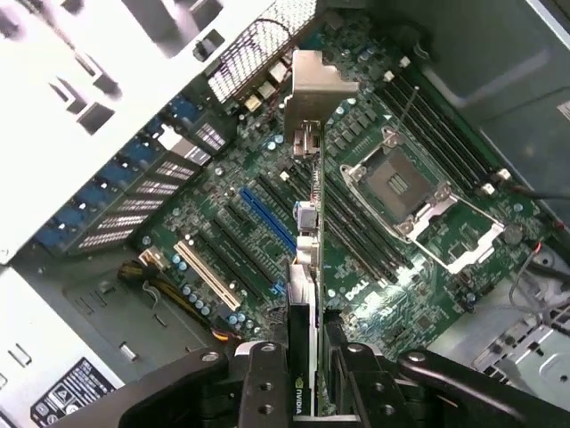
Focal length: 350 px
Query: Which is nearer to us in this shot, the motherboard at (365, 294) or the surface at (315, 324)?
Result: surface at (315, 324)
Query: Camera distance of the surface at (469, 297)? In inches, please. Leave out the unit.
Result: 13.9
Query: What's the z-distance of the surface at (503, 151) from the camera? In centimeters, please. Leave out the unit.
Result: 33.8
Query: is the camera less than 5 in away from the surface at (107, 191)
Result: No.
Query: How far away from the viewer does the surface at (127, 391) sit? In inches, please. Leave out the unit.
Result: 3.3
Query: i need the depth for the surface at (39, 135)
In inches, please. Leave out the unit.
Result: 14.2
